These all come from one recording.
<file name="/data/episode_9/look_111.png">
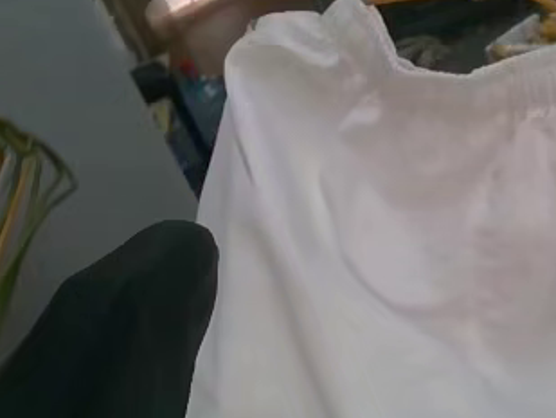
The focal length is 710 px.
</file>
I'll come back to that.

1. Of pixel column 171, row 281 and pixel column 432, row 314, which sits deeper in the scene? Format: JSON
{"answer": "pixel column 432, row 314"}
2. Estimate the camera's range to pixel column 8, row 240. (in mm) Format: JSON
{"answer_mm": 433}
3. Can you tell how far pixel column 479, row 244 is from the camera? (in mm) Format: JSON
{"answer_mm": 322}
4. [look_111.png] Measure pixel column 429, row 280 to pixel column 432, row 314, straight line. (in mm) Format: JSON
{"answer_mm": 17}
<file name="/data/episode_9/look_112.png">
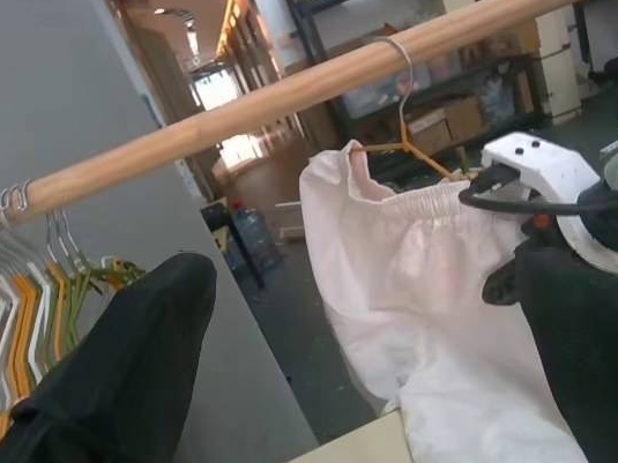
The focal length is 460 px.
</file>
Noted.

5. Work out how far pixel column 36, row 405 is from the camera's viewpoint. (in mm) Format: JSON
{"answer_mm": 60}
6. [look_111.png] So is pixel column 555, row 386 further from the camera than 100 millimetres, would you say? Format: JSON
{"answer": true}
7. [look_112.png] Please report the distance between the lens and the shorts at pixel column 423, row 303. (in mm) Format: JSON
{"answer_mm": 433}
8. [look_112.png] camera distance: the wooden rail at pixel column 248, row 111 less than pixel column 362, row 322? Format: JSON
{"answer": true}
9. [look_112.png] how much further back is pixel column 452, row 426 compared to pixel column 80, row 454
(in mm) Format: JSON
{"answer_mm": 325}
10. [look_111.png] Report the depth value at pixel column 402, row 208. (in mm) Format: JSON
{"answer_mm": 328}
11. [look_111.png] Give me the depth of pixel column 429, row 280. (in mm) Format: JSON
{"answer_mm": 331}
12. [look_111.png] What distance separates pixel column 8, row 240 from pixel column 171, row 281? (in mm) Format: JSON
{"answer_mm": 368}
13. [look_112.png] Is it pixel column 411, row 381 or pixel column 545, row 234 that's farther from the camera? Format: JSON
{"answer": "pixel column 411, row 381"}
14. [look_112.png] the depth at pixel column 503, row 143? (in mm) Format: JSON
{"answer_mm": 319}
